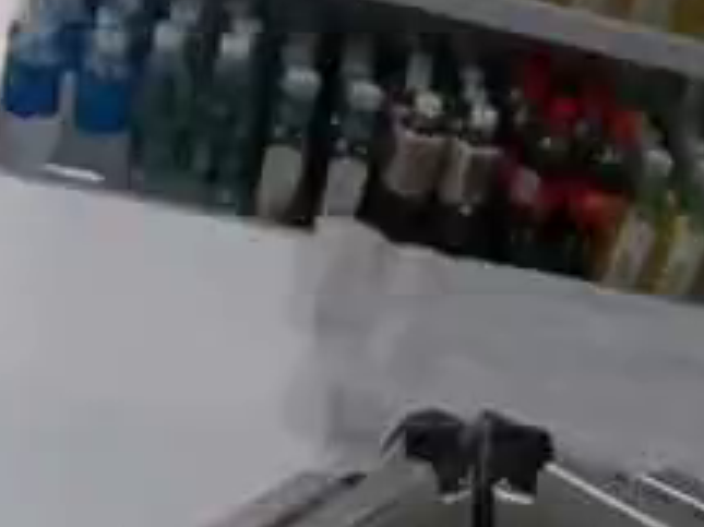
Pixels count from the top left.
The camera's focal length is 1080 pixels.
Q: What's the depth of the surface at <499, 109> in this frame, in inches?
A: 49.8
Q: Tell me the distance from the camera to the surface at <73, 37>. (in inches)
A: 47.2
Q: Along the viewing direction, how far away is the surface at <293, 355>, in inches?
A: 15.3
Q: Guess how far the surface at <162, 37> is from the lens. (in inches)
A: 45.5
Q: How far from the camera would you say the surface at <610, 155> is, in inches?
A: 48.5
Q: Say the depth of the surface at <178, 243>. (in inches)
A: 17.0
Q: Any idea how far the surface at <499, 109> is from the surface at <162, 37>, in inches?
A: 15.6
Q: In this picture, how far from the camera is the surface at <181, 80>, in inches?
A: 46.1
